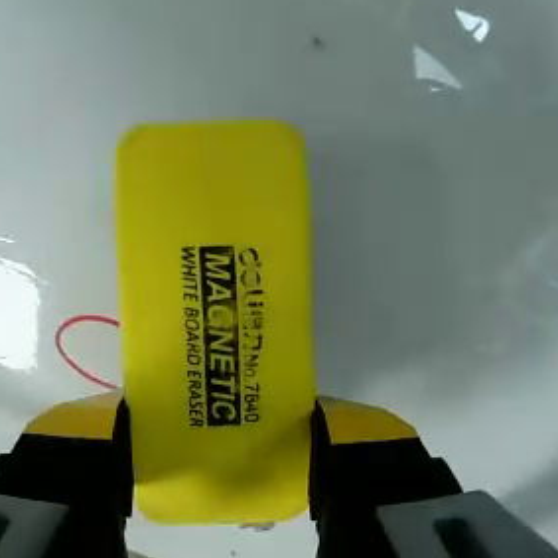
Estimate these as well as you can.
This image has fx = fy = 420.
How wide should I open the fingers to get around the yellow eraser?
41 millimetres
